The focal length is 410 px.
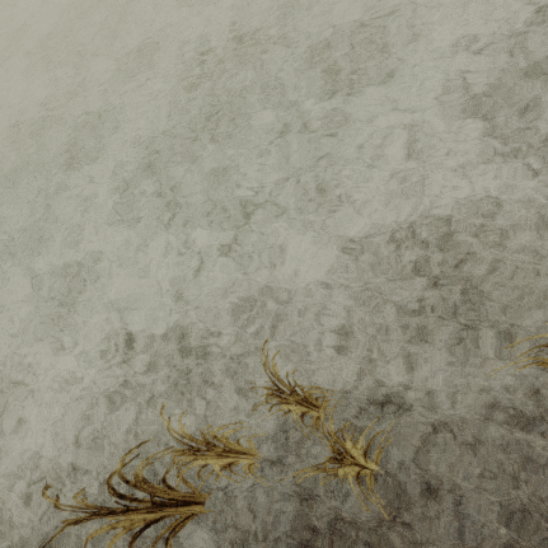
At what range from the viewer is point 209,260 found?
204 inches

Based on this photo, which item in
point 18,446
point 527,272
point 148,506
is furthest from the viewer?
point 18,446

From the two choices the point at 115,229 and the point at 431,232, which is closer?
the point at 431,232

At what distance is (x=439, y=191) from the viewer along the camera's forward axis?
168 inches

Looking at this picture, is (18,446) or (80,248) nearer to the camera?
(18,446)

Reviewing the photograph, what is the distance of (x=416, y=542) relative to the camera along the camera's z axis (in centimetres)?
311

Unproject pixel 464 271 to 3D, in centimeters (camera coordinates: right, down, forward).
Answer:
(174, -3, 383)

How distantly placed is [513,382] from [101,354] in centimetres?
460

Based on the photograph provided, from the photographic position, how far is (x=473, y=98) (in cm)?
456

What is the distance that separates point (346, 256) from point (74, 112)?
724 centimetres

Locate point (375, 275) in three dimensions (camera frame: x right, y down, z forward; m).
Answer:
(1.02, 0.01, 4.17)

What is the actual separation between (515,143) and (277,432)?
3681 mm

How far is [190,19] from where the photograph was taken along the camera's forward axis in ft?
26.2

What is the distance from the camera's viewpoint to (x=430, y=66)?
196 inches

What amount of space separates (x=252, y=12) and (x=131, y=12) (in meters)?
4.01

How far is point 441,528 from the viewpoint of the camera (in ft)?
10.1

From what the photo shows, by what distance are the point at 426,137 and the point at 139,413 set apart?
451cm

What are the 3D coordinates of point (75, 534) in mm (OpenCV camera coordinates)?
(-2130, 2788, 4295)

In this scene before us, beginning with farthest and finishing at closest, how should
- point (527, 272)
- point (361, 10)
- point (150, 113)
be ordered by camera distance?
point (150, 113) → point (361, 10) → point (527, 272)

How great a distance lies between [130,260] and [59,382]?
1894 millimetres

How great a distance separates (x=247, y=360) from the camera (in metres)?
4.35

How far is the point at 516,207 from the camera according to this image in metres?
3.88

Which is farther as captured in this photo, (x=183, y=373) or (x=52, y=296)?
(x=52, y=296)
